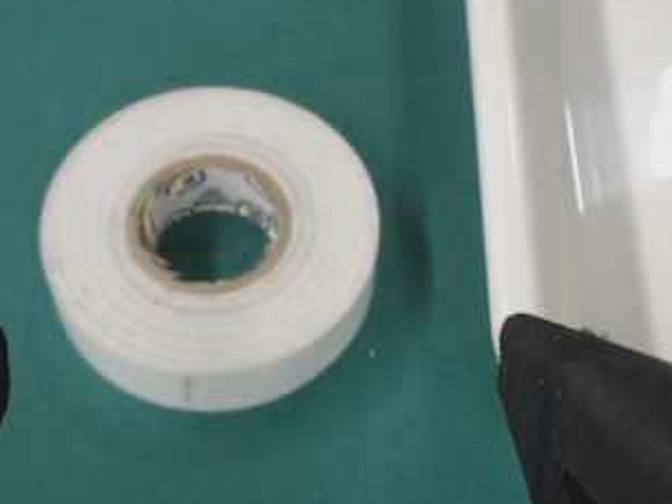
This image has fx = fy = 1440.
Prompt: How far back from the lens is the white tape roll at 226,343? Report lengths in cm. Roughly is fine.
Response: I'd say 30 cm.

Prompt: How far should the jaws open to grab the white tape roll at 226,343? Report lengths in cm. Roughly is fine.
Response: 7 cm or so.

